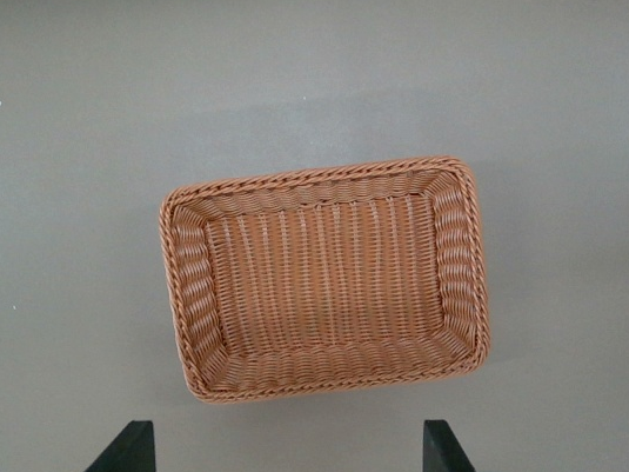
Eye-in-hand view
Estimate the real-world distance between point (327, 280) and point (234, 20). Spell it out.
thirty-two centimetres

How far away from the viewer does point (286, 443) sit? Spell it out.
fifty-seven centimetres

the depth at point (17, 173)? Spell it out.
fifty-five centimetres

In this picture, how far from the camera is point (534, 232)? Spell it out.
fifty-six centimetres

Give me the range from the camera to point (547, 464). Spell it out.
fifty-seven centimetres

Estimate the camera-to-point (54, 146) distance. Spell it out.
fifty-five centimetres

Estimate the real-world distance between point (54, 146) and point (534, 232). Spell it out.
fifty-nine centimetres

